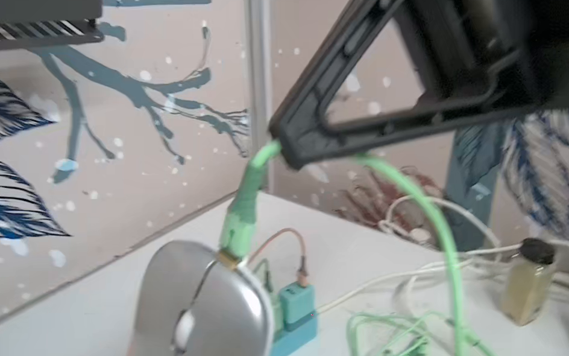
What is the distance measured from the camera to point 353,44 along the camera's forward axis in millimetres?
122

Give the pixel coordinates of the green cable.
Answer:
[249, 194]

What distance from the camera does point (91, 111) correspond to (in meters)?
0.66

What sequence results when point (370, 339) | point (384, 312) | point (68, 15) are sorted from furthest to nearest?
point (384, 312) > point (370, 339) > point (68, 15)

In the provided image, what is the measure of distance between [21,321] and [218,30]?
1.828 ft

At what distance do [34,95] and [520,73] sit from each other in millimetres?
627

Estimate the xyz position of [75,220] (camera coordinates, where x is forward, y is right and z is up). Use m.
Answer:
(0.659, -0.323, -0.066)

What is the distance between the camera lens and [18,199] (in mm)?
594

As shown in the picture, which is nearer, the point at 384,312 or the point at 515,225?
the point at 384,312

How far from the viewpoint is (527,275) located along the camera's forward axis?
19.52 inches

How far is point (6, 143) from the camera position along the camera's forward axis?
1.878 feet

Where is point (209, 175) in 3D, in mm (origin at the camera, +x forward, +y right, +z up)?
(873, -153, 1)

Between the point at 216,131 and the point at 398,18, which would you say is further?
the point at 216,131

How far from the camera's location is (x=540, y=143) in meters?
0.60

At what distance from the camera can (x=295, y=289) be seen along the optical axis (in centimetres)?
47.4

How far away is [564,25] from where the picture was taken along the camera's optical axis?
4.44 inches

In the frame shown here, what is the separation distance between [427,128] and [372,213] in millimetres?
732

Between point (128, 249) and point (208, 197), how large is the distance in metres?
0.20
